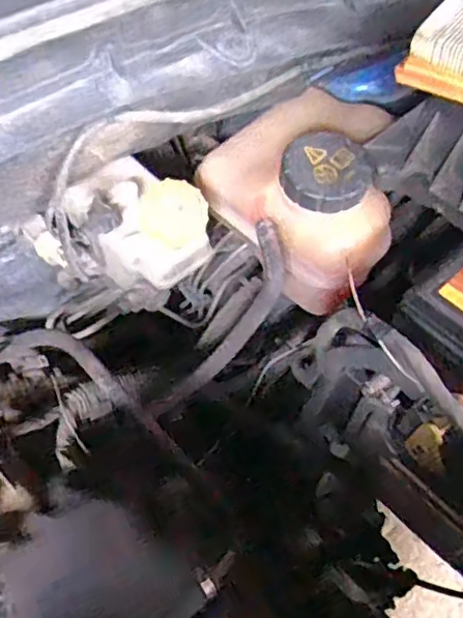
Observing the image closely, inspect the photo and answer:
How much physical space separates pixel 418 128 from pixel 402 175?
3.5 cm

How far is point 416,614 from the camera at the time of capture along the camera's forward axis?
1.048 meters

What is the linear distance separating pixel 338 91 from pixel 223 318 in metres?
0.252

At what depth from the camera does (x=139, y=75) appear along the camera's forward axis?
427 mm

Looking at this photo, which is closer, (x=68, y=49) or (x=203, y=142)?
(x=68, y=49)

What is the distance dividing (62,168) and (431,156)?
10.55 inches

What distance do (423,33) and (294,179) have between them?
0.426ft

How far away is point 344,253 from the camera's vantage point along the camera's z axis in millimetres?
476

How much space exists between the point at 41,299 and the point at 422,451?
1.332ft

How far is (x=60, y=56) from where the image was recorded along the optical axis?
38.7 centimetres

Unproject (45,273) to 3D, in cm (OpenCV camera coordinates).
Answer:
(-18.2, -3.4, 61.6)

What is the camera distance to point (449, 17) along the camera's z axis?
0.423 m

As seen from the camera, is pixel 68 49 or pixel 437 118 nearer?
pixel 68 49

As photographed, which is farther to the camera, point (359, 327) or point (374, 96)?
point (374, 96)

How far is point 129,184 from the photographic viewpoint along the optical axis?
1.737 ft

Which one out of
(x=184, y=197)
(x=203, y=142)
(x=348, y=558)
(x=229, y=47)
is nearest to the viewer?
(x=229, y=47)

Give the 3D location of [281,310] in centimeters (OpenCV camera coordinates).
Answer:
(5.0, 0.1, 61.1)

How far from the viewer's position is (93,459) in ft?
1.649

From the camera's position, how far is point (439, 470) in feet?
1.290

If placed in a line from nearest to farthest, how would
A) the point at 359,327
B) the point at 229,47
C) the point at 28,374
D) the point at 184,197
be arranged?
the point at 359,327
the point at 229,47
the point at 184,197
the point at 28,374

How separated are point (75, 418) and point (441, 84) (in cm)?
39.0

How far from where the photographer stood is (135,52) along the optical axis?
41.8 cm

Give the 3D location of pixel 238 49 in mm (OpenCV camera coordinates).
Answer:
(5, -183, 442)
